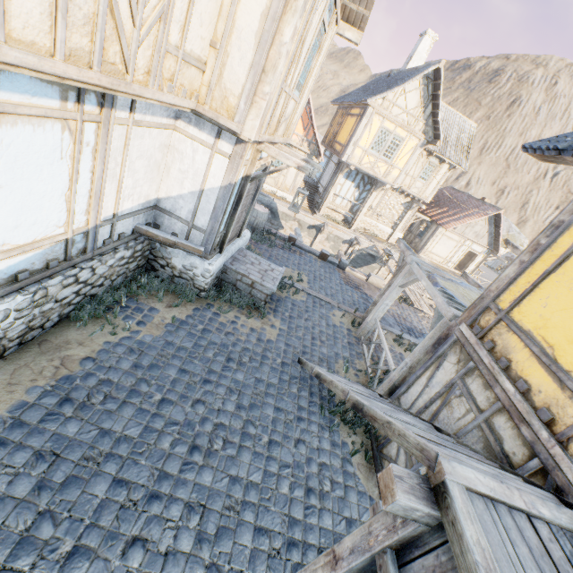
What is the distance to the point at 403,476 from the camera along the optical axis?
213 cm

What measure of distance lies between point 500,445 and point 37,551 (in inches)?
213

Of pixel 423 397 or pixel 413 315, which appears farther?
pixel 413 315

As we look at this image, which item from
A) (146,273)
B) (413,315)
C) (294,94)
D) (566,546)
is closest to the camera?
(566,546)

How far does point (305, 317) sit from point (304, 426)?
146 inches

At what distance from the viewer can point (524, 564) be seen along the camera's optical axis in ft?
5.99

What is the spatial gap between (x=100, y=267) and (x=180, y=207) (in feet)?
7.10

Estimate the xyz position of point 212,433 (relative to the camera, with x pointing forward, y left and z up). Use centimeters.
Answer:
(475, 122, -244)

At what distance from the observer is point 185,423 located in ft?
15.4

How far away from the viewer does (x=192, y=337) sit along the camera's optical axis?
6.23m

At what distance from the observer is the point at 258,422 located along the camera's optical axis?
5.29 meters

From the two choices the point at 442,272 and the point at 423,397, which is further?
the point at 442,272

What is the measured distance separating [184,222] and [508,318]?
6.55 m

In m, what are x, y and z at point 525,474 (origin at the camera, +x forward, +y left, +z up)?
(3.24, -2.70, -2.12)

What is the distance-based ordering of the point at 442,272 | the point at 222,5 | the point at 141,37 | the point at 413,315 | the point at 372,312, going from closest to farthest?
the point at 141,37
the point at 222,5
the point at 442,272
the point at 372,312
the point at 413,315

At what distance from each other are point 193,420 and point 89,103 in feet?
16.1

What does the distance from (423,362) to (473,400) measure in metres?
1.40

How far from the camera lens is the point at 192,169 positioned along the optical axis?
245 inches

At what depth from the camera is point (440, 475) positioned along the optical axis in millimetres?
2135

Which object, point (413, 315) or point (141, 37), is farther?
point (413, 315)

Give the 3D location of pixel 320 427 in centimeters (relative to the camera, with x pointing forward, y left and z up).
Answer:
(580, -68, -285)

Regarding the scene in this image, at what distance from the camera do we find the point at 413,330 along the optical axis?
1163 cm

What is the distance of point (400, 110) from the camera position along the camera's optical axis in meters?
16.0
